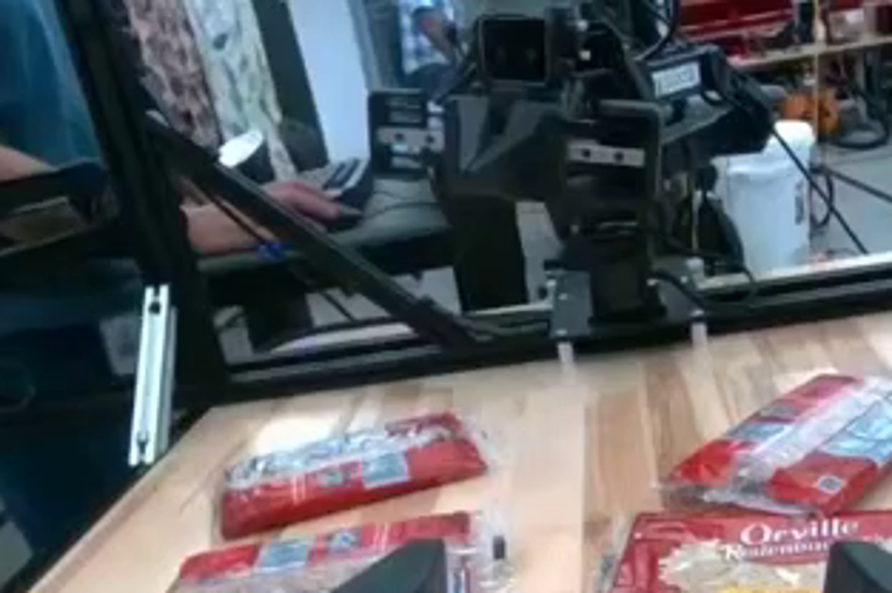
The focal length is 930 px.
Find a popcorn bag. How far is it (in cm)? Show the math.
Position in the image: (363, 466)
Edges: (221, 504), (475, 437)
Size in pixels = √((475 - 221)² + (504 - 437)²) = 263 px
Actual size ≈ 15.1 cm
Depth = focal length · actual size / size in pixels = 930 · 15.1 / 263 = 53.4 cm
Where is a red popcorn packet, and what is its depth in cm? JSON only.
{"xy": [813, 449], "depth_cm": 46.9}
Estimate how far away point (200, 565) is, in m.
0.465
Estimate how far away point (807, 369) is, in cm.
59.6
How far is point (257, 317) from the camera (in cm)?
82.1
